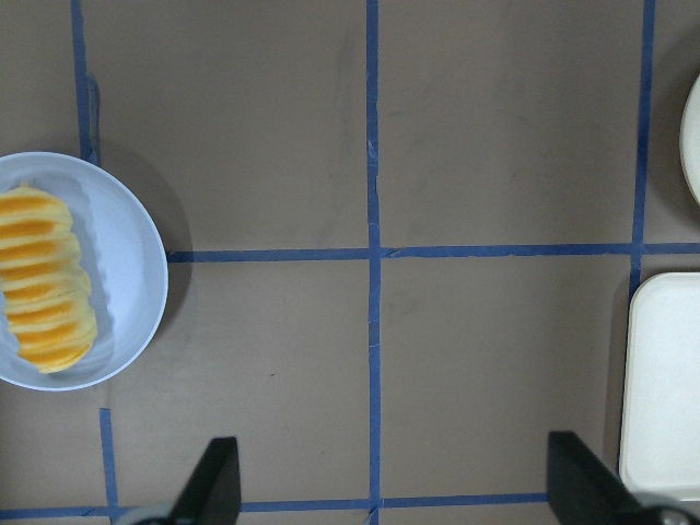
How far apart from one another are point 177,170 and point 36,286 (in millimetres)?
144

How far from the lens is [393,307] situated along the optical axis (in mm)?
457

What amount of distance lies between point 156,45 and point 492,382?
0.416m

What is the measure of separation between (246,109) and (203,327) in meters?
0.195

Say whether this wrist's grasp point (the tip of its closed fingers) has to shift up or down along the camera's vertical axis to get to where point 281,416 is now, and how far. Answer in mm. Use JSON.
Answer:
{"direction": "down", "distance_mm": 85}

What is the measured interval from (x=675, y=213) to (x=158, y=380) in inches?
19.35

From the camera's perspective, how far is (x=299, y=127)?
0.432 meters

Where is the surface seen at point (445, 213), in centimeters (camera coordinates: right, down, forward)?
(7.9, -4.0, 44.7)

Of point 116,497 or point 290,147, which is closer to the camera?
point 290,147

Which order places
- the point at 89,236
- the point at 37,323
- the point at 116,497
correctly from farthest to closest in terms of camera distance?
1. the point at 116,497
2. the point at 89,236
3. the point at 37,323

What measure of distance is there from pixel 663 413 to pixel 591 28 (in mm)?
359

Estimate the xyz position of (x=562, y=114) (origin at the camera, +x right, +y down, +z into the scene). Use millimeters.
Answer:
(179, -126, 438)

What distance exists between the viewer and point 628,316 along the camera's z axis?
0.465m

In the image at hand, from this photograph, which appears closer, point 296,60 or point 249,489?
point 296,60

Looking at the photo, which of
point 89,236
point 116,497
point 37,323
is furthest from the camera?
point 116,497

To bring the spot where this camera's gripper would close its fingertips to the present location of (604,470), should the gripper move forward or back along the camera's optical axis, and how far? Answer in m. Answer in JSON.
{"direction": "back", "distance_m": 0.038}

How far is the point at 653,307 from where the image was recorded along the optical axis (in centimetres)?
46.4

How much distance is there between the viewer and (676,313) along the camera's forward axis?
1.527 ft

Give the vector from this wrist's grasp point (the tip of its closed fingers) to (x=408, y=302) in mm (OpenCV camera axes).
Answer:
(36, -21, 297)

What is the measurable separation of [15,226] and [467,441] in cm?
42.8

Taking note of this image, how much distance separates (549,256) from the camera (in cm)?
45.5

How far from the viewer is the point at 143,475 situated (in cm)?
47.1

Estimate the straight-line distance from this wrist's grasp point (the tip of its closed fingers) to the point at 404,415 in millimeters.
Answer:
325

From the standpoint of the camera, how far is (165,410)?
46.3cm

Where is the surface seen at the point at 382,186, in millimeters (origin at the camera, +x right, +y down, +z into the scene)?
(22, -63, 442)

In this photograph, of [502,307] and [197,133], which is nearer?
[197,133]

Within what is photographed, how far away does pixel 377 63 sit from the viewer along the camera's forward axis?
1.401ft
